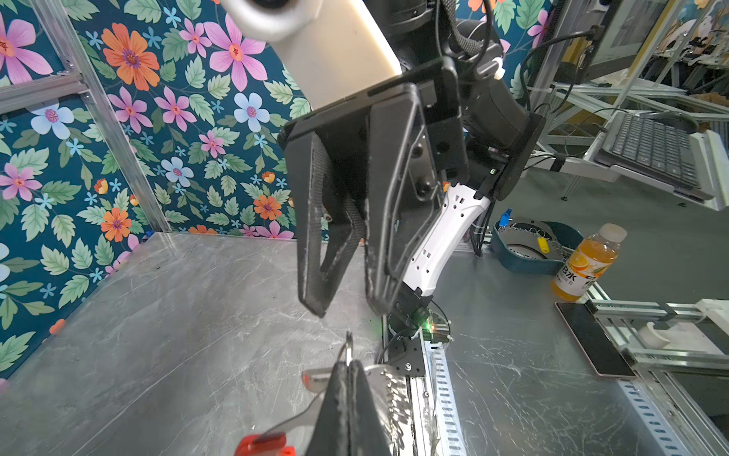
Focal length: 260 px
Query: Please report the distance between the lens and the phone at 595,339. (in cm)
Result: 56.8
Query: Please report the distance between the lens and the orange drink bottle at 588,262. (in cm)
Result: 57.6
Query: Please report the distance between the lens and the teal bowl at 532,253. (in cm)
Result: 73.7
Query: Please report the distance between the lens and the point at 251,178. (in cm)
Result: 74.3
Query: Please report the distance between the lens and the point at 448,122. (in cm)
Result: 12.1
